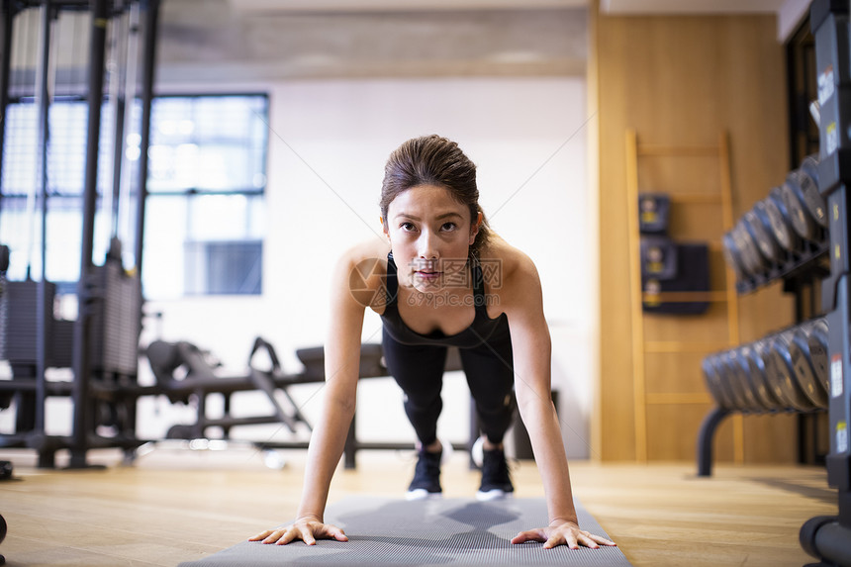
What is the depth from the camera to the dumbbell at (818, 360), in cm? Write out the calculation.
Edge pixels: (824, 318), (826, 394)
Actual size across the view ≈ 21.7 cm
Size in pixels = √((826 − 824)² + (394 − 318)²) = 76 px
Focal length ≈ 740 px
Distance from the camera = focal length × actual size ÷ size in pixels = 740 × 21.7 ÷ 76 = 211.3 cm
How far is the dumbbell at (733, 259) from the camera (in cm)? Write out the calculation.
Edge pixels: (724, 234), (741, 280)
Actual size across the view ≈ 22.4 cm
Size in pixels = √((741 − 724)² + (280 − 234)²) = 49 px
Distance from the camera = focal length × actual size ÷ size in pixels = 740 × 22.4 ÷ 49 = 338.3 cm
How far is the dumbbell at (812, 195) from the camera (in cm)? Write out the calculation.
Edge pixels: (809, 156), (822, 226)
Actual size across the view ≈ 23.5 cm
Size in pixels = √((822 − 809)² + (226 − 156)²) = 71 px
Distance from the camera = focal length × actual size ÷ size in pixels = 740 × 23.5 ÷ 71 = 244.9 cm
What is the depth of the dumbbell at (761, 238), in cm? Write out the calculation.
Edge pixels: (751, 209), (777, 262)
Actual size across the view ≈ 23.6 cm
Size in pixels = √((777 − 751)² + (262 − 209)²) = 59 px
Distance from the camera = focal length × actual size ÷ size in pixels = 740 × 23.6 ÷ 59 = 296.0 cm
